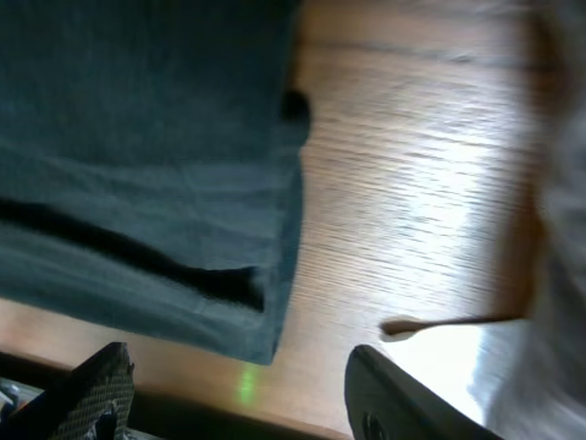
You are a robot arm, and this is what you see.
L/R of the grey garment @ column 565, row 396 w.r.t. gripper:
right
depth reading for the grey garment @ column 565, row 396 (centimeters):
9.6
